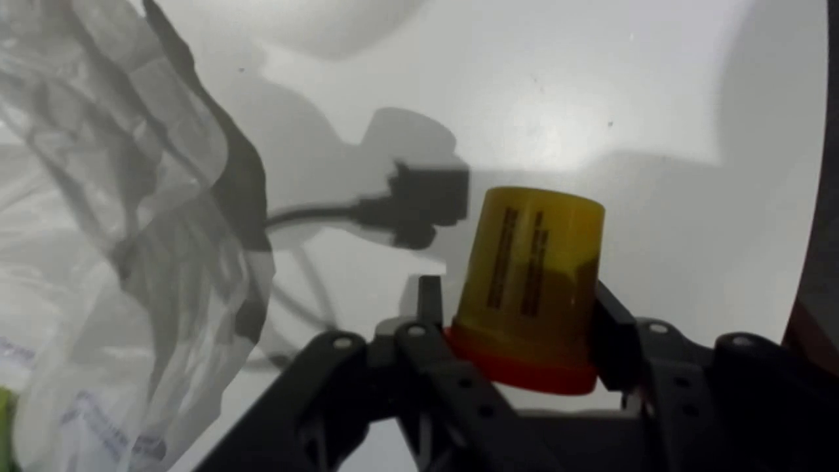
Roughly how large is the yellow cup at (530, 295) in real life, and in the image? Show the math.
Real size ≈ 5.9 cm
Edges: (518, 386), (545, 191)
Size in the image = √((545 − 518)² + (386 − 191)²) = 197 px
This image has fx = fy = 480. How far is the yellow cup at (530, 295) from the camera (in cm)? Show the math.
Distance = focal length × real size ÷ size in the image = 480 × 5.9 ÷ 197 = 14.4 cm
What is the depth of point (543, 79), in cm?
23.2
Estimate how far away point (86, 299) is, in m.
0.247
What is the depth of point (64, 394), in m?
0.219
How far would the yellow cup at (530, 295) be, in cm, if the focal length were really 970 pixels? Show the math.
Distance = focal length × real size ÷ size in the image = 970 × 5.9 ÷ 197 = 29.1 cm
